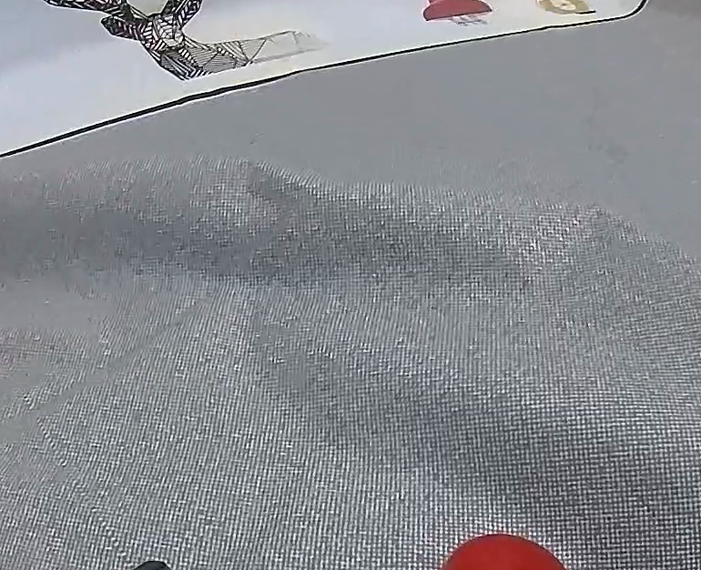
pixel column 96, row 273 range from camera: 219 mm.
pixel column 413, row 529 distance from viewpoint: 134 mm.
which nearer pixel column 195, row 86 or pixel column 516, row 371: Pixel column 516, row 371.
pixel column 455, row 76 distance from lens: 396 mm.
measured depth of pixel column 41, row 563: 130 mm.
pixel column 12, row 516 depth (from camera): 141 mm.
